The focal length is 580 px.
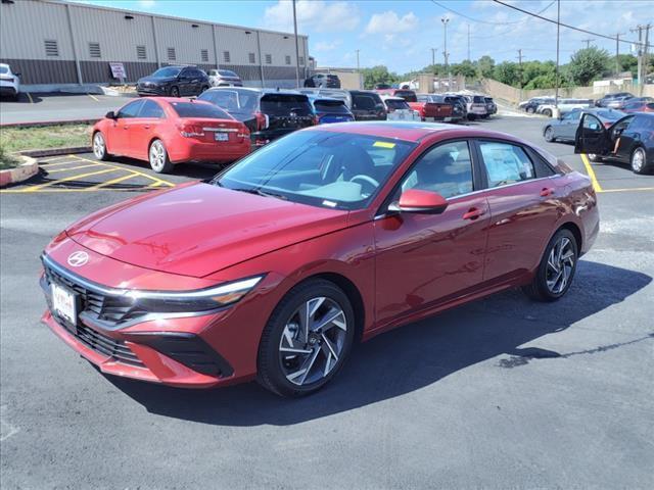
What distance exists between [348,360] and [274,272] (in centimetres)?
121

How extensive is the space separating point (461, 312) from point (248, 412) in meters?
2.40

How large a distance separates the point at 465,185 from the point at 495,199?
1.00 feet

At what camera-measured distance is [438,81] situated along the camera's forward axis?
71438 millimetres

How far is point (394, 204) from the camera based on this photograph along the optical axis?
12.4 ft

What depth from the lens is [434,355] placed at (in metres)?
4.17

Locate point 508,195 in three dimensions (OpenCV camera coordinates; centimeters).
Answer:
(146, -40, 467)

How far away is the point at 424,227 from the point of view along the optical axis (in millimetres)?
3955

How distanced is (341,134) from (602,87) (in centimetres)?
7205

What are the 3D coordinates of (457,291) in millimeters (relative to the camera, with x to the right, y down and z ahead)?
(971, 347, 4336)

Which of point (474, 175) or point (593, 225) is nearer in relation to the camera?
point (474, 175)

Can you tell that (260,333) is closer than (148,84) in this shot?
Yes

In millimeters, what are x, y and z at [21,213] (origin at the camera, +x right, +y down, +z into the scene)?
(-4381, -448, 8352)

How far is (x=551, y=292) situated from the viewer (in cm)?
527

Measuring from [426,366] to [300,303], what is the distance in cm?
119

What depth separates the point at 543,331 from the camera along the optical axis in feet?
15.3

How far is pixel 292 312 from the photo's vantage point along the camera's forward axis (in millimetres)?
3281

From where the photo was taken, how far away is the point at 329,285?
136 inches

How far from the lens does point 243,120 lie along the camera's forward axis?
1230cm

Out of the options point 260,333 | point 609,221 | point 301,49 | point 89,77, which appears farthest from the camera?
point 301,49

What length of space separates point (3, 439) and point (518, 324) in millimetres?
3755

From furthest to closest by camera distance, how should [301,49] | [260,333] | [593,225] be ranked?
[301,49], [593,225], [260,333]

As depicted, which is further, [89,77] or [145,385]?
[89,77]
